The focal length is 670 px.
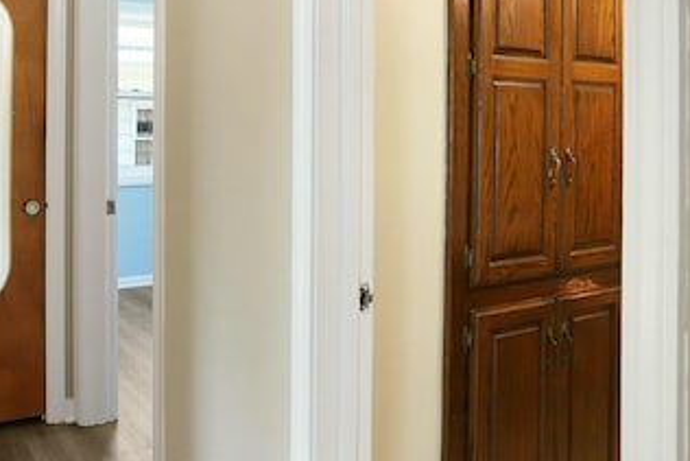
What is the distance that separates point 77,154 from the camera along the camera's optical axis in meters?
2.87

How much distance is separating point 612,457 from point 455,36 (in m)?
1.62

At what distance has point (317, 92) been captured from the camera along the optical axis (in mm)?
1458

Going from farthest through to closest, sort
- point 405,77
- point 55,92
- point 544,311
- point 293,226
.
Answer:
point 55,92 > point 544,311 > point 405,77 > point 293,226

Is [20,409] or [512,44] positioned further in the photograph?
[20,409]

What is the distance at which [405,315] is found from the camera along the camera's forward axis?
206 centimetres

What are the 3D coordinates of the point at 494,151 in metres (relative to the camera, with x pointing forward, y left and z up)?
(2.14, -0.44, 0.25)

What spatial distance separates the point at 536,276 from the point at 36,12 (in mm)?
2322

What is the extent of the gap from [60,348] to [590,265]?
2.25 m

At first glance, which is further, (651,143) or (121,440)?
(121,440)

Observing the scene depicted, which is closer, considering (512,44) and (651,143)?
(651,143)

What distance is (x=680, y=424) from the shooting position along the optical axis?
907 mm

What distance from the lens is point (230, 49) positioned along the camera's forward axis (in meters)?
1.76

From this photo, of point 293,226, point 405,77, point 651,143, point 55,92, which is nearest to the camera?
point 651,143

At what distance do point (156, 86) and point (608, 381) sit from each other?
1.86 m

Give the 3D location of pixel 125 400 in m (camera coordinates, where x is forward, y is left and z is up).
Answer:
(3.38, 1.12, -0.86)

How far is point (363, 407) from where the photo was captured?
1.62 meters

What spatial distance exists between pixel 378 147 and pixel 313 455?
2.74 feet

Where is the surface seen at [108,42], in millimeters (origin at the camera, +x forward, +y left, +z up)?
(2858, 1090, 864)

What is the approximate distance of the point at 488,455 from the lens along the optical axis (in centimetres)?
226

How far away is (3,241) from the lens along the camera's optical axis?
9.29ft

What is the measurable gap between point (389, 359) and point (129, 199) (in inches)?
161

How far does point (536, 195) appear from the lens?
2.26 m
